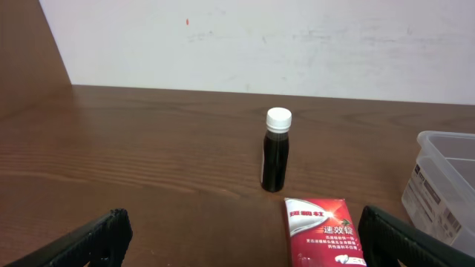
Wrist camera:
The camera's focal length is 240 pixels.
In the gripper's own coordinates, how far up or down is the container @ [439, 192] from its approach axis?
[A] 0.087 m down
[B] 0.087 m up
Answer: [A]
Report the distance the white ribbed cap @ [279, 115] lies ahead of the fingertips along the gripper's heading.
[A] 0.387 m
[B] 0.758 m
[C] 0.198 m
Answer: [C]
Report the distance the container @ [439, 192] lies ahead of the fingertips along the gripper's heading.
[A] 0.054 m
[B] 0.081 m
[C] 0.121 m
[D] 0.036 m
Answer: [C]
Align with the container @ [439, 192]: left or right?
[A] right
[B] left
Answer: [A]
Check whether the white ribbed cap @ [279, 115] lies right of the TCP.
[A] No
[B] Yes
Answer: [B]
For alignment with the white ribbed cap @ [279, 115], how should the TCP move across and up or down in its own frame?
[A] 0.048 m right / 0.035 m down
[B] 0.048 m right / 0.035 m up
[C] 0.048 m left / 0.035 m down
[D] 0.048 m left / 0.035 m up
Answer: [A]
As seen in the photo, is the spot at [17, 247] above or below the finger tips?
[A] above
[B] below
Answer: [B]
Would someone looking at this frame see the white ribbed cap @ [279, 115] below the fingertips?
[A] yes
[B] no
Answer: [B]
